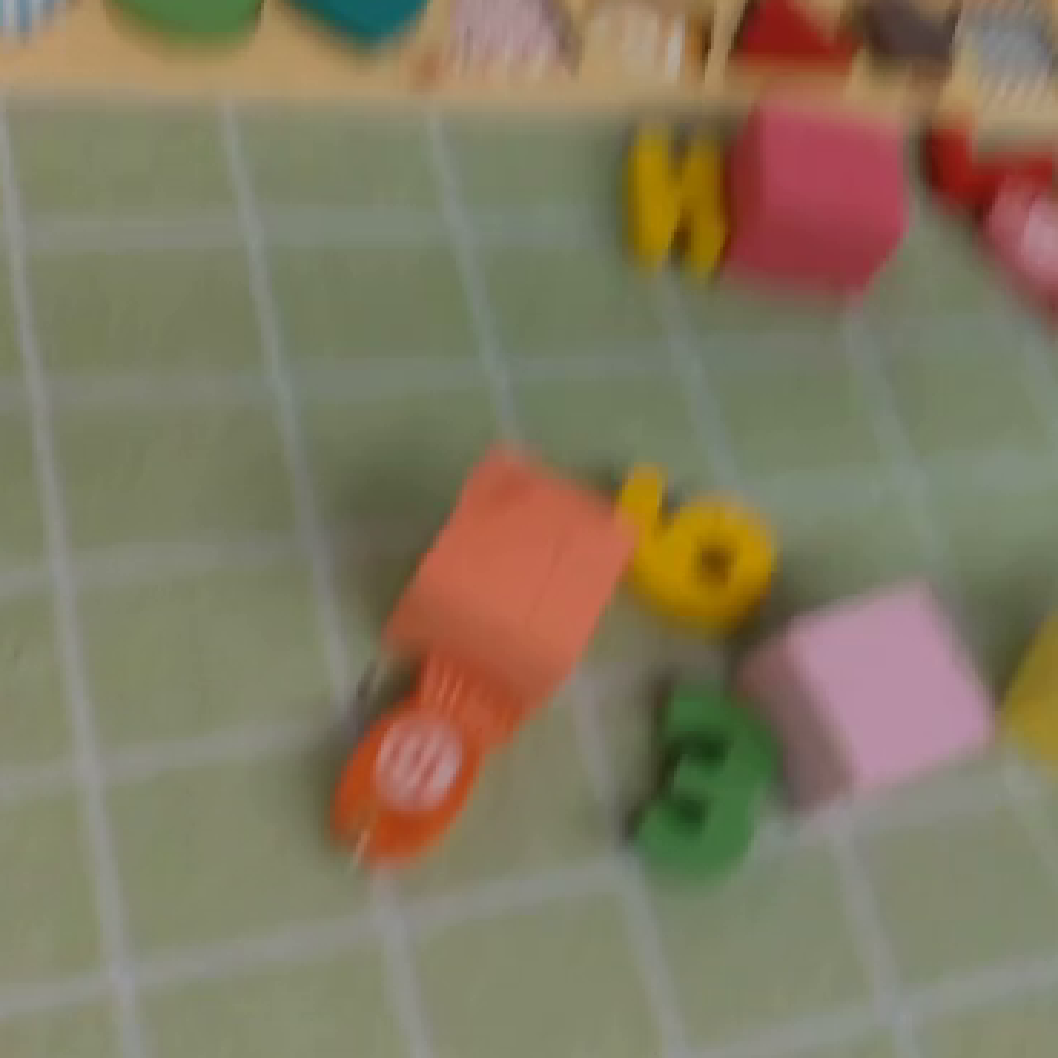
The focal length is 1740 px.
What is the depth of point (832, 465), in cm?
41.2
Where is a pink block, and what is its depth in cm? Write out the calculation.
Position in the image: (873, 698)
Edge pixels: (775, 730), (964, 654)
Span in pixels = sqrt((964 - 775)^2 + (730 - 654)^2) = 204 px
Actual span: about 4.2 cm
Depth = focal length * actual span / span in pixels = 1740 * 4.2 / 204 = 35.8 cm
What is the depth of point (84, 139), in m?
0.383
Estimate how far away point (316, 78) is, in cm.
41.1
